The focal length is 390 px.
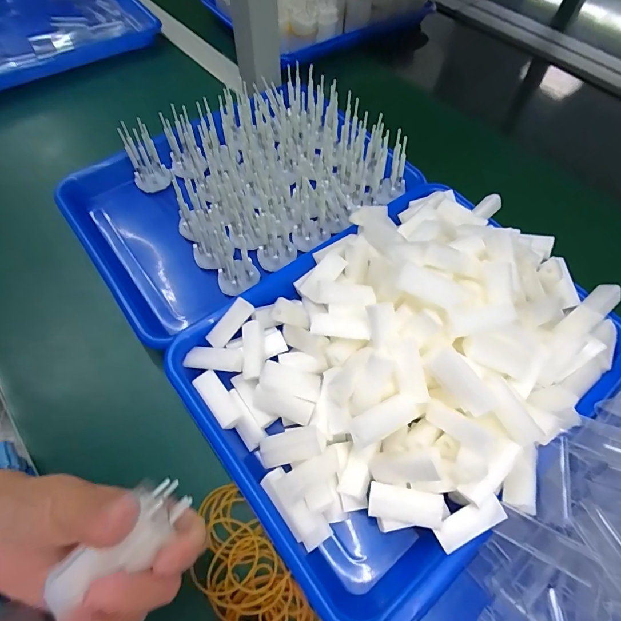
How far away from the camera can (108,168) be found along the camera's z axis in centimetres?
43.6

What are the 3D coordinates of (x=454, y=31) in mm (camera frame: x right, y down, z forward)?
(257, -499, 700)

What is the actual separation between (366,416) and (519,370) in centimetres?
11.6

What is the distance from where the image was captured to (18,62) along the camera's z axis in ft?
1.851

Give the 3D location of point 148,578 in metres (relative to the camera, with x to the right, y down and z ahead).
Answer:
(-0.080, 0.132, 0.192)

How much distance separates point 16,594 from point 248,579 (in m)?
0.131

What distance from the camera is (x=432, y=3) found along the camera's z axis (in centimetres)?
65.0

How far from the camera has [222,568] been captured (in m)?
0.265

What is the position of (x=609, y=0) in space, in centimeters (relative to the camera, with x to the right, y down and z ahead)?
(72.4, -74.9, 94.6)

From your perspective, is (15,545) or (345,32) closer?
(15,545)

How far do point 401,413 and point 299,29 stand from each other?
570mm

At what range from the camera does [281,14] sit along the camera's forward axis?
22.26 inches

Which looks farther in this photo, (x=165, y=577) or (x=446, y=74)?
(x=446, y=74)

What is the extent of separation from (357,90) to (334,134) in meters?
0.328

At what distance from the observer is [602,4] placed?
95.6cm

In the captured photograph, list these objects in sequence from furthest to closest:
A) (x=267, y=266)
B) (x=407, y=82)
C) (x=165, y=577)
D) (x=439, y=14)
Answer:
1. (x=407, y=82)
2. (x=439, y=14)
3. (x=267, y=266)
4. (x=165, y=577)

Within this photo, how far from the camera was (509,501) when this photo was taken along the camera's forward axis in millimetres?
248

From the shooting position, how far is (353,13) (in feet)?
1.961

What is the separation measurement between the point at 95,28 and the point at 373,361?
708mm

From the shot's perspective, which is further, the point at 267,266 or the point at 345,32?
the point at 345,32

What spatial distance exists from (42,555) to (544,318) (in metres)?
0.369

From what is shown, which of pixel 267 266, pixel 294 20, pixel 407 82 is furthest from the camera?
pixel 407 82

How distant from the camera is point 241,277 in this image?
1.223ft
